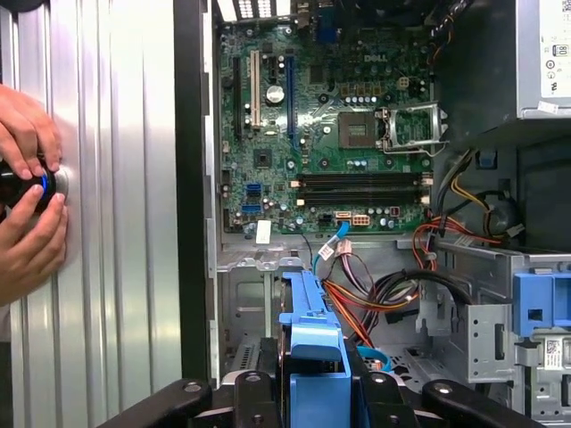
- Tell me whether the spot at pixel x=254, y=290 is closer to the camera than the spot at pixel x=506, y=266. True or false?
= false
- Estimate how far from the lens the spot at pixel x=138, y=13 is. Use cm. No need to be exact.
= 42
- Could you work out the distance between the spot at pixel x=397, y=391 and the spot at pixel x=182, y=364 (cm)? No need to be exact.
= 20
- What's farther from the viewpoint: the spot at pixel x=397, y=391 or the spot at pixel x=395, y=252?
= spot at pixel x=395, y=252
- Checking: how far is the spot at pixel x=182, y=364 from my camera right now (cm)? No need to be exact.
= 26
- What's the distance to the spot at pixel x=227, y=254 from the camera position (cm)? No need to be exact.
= 38
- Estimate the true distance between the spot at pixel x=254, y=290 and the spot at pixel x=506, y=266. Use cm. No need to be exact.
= 26
